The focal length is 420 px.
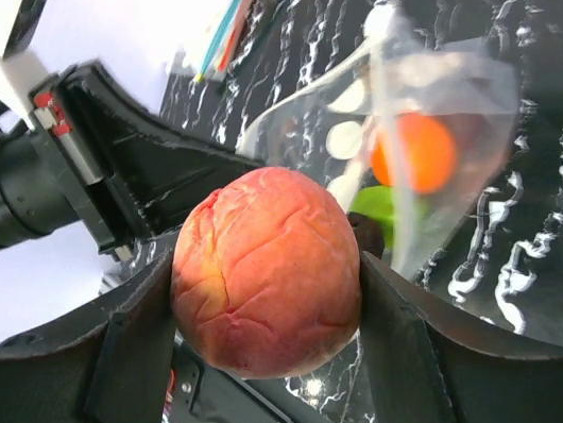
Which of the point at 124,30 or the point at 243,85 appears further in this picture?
the point at 124,30

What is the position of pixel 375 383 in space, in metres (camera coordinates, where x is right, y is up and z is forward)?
(0.027, -0.049, 0.120)

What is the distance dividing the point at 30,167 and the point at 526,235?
36.3 centimetres

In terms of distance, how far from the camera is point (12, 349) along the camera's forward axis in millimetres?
64

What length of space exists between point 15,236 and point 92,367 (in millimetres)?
191

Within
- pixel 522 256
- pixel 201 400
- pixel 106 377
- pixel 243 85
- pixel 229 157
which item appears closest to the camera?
pixel 106 377

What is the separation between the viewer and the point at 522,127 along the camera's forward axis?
363mm

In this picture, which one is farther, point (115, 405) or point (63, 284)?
point (63, 284)

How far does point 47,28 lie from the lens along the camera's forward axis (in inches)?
28.29

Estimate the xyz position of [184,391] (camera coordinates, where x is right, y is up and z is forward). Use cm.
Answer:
(-14.4, -26.6, 61.4)

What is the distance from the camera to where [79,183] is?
20.7cm

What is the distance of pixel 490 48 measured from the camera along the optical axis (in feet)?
1.29

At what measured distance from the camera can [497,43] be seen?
39.0cm

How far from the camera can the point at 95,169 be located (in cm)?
20.9

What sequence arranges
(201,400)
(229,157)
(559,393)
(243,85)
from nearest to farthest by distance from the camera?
(559,393) → (229,157) → (201,400) → (243,85)

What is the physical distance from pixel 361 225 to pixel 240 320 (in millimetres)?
279

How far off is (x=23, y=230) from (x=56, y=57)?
2.133 feet

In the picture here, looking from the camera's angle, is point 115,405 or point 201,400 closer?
point 115,405

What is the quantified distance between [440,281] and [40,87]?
351 millimetres

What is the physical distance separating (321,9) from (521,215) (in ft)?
1.25

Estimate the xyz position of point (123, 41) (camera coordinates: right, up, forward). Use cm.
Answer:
(-31.3, 33.7, 81.0)

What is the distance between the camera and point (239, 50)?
0.69m

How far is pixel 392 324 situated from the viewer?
0.10 m
